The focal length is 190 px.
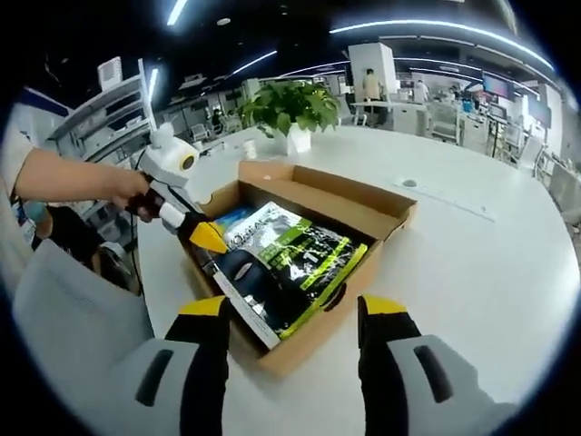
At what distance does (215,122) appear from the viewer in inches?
213.91

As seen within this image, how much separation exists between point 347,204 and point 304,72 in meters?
6.569

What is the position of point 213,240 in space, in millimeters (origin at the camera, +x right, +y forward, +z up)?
(-95, 221, -31)

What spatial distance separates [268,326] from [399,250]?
22.6 centimetres

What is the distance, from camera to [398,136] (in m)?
0.776

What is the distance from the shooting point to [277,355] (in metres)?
0.111

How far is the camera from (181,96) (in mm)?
4712

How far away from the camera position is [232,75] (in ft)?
16.727

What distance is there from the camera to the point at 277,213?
0.867ft

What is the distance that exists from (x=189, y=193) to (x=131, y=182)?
44.6 centimetres

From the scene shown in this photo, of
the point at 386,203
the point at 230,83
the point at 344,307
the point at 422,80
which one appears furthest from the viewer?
the point at 230,83

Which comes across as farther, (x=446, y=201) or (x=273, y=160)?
(x=273, y=160)

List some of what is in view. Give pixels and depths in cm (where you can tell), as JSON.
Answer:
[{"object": "pouch", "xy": [290, 263], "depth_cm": 19.1}, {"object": "round white worktop", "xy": [490, 263]}]

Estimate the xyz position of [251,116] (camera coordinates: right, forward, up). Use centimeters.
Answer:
(-14.2, 62.1, 35.8)

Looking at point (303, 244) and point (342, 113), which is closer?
point (303, 244)

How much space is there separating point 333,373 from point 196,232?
0.224 metres

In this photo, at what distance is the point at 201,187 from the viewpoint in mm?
631

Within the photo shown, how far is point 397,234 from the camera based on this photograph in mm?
288
